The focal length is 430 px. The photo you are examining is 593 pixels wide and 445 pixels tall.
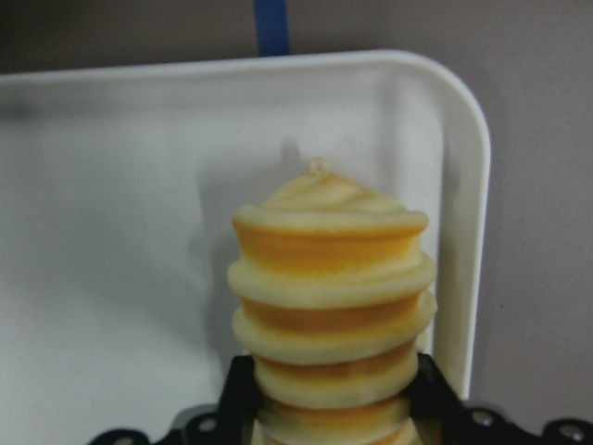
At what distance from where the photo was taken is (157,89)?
13.7cm

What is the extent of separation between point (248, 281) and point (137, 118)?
6.6 cm

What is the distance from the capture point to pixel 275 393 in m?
0.122

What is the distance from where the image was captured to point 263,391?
12.7cm

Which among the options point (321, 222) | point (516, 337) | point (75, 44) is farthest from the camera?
point (516, 337)

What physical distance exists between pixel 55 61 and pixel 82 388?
12.6cm

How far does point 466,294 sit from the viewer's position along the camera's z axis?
15.5 cm

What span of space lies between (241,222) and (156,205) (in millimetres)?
45

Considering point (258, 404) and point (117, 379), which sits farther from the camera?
point (117, 379)

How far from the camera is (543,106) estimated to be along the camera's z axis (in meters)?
0.142

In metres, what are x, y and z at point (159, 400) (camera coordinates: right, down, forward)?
(-0.058, 0.074, 0.179)

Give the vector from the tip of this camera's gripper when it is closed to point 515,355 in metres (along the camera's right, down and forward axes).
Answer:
(0.077, -0.003, 0.016)

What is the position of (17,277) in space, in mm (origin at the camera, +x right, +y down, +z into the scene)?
(-104, 20, 159)

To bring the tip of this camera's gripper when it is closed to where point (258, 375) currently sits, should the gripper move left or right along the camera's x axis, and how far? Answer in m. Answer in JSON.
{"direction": "left", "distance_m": 0.023}

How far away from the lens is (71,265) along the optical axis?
15.8cm

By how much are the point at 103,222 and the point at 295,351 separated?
3.31 inches

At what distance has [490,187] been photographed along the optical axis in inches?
5.97

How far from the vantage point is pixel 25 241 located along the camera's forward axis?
154mm

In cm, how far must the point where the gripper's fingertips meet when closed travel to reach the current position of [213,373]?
4.8

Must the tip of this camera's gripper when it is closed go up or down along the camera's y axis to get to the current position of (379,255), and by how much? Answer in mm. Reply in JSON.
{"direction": "up", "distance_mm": 49}

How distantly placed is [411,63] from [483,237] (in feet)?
0.228

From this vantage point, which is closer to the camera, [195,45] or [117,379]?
[195,45]

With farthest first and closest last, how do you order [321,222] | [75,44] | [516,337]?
[516,337] > [75,44] > [321,222]

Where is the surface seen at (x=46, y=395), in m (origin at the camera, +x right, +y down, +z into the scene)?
(-0.104, 0.071, 0.177)

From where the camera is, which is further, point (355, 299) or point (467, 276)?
point (467, 276)

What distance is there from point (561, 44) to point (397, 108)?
5.5 cm

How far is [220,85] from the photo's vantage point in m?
0.136
